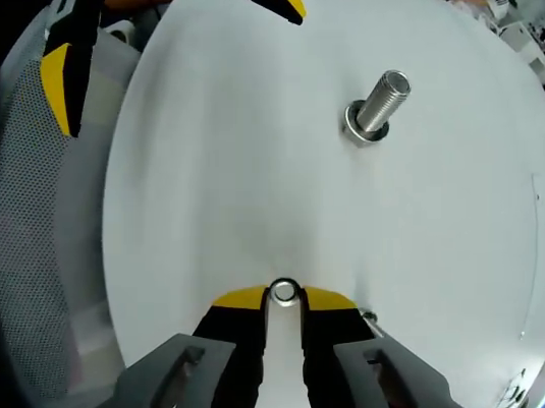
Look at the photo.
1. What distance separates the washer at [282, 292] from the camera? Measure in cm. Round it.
It's about 13 cm away.
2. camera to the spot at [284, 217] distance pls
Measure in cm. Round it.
15 cm or so.
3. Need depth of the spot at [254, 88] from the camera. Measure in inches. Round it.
The depth is 6 in.
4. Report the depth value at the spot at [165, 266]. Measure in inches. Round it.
Depth: 6 in.
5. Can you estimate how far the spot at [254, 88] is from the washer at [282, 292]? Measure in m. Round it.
Around 0.16 m, point to point.
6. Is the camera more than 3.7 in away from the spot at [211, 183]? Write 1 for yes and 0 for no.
1
